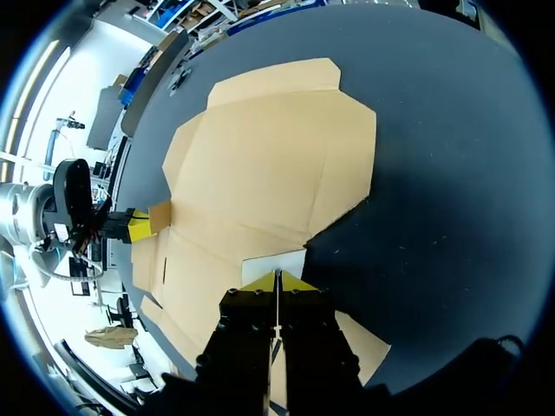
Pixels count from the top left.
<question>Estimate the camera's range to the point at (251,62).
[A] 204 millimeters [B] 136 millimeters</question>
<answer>A</answer>
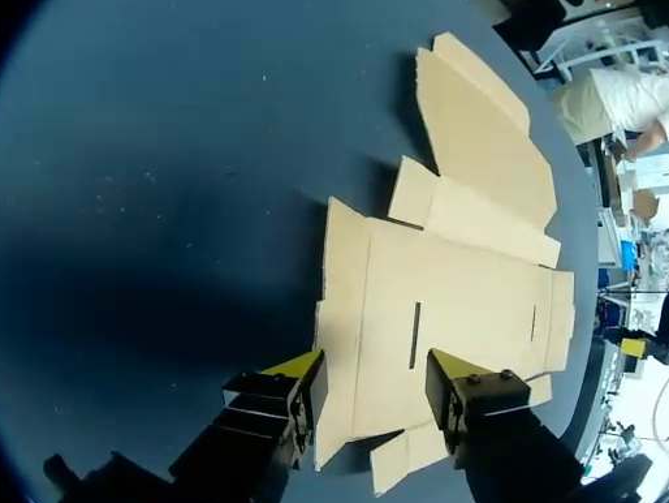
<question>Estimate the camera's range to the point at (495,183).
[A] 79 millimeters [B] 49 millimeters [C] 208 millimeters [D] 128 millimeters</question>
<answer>C</answer>
